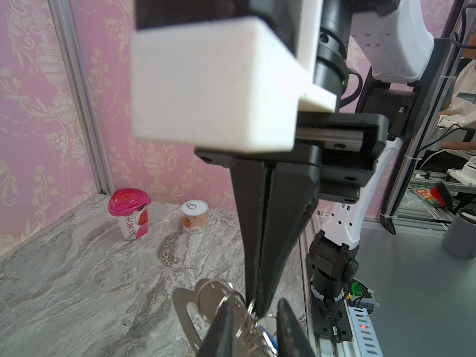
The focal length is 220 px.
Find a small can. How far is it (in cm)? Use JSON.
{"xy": [195, 209], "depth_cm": 61.9}
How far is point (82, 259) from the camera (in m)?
0.51
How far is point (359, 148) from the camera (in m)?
0.11
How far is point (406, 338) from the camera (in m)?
0.41
